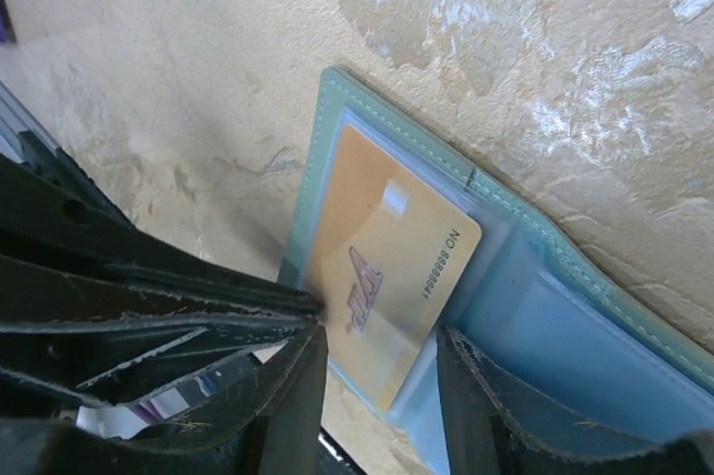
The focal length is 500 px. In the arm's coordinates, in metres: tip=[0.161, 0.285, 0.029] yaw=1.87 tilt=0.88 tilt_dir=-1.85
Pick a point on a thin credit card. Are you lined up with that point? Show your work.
Thin credit card: at (392, 250)
Where the gripper would land if lowered vertically: (401, 326)
Offset right in the image ≈ -0.004 m
Offset up in the image ≈ 0.024 m
Image right, in the arm's axes = (cos(yaw), sin(yaw)) = (cos(1.87), sin(1.87)) = (-0.295, 0.956)
Image up, in the arm's axes = (-sin(yaw), cos(yaw)) = (-0.956, -0.295)
Move = offset right × image right + offset up × image up = -0.004 × (-0.295, 0.956) + 0.024 × (-0.956, -0.295) = (-0.022, -0.011) m
Target = tip + move = (0.161, 0.285) + (-0.022, -0.011) = (0.139, 0.274) m
Length of the move = √((-0.022)² + (-0.011)²) = 0.025 m
Lined up (within 0.02 m)? 0.025 ≥ 0.02, so no
